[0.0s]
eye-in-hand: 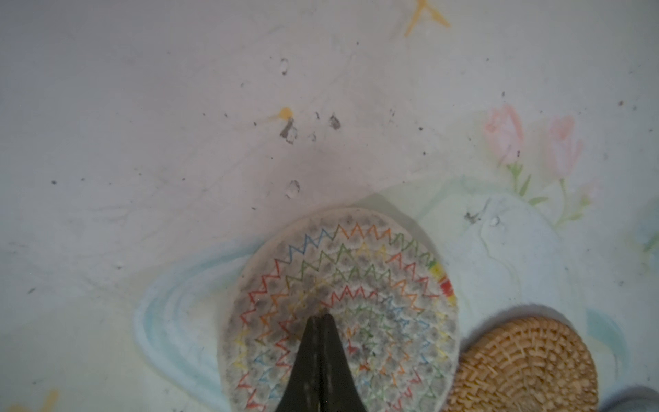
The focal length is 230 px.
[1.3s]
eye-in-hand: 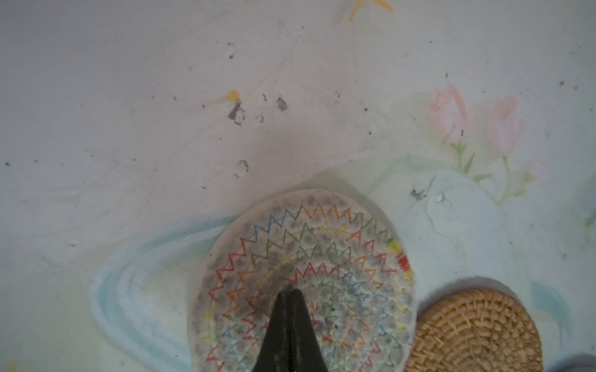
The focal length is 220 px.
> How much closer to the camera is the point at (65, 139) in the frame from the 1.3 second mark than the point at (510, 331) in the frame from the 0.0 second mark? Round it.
4 centimeters
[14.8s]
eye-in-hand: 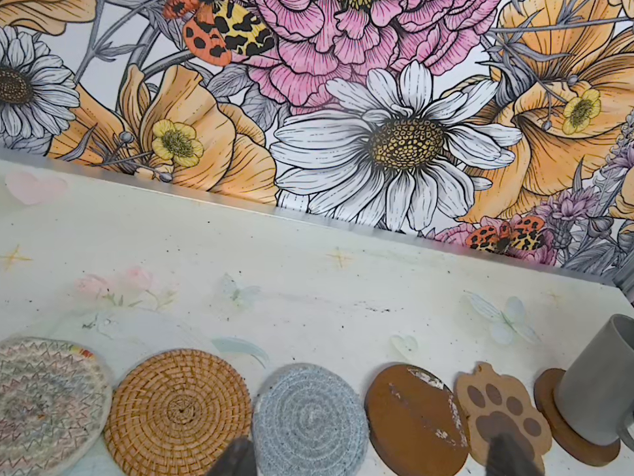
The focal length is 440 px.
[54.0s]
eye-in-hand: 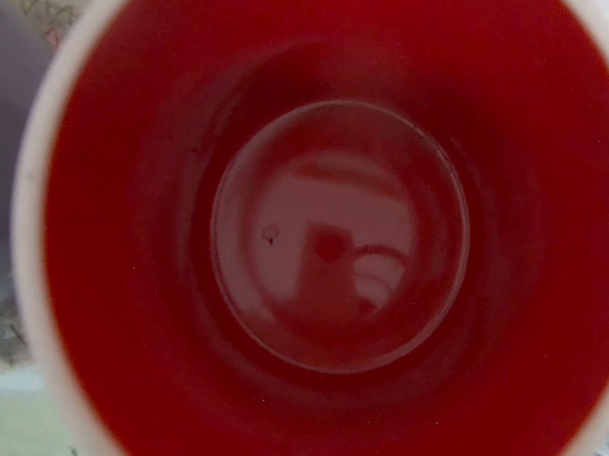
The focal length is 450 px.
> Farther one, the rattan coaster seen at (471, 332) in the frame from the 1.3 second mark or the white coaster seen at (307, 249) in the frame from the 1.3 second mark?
the rattan coaster
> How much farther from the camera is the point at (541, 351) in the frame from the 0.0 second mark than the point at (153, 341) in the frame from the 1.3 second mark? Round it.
3 centimeters
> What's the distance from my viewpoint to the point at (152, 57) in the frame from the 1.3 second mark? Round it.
around 8 centimeters
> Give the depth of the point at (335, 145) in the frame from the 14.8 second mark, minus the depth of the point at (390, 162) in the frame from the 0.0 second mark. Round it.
47 centimeters
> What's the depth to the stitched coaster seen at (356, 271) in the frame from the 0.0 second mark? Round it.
around 10 centimeters
